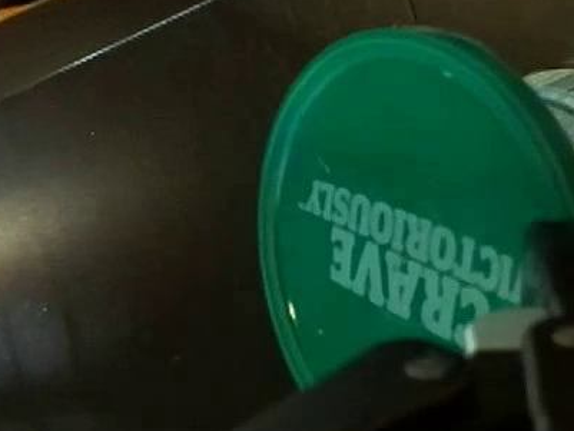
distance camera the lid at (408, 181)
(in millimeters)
approx. 194 mm
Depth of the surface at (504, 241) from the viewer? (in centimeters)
approx. 18.1 cm
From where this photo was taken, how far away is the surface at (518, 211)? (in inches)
approx. 7.0 in
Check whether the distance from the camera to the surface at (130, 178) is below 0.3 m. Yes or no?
no
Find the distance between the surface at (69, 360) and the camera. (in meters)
approx. 0.538 m
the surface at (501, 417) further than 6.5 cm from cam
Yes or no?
yes
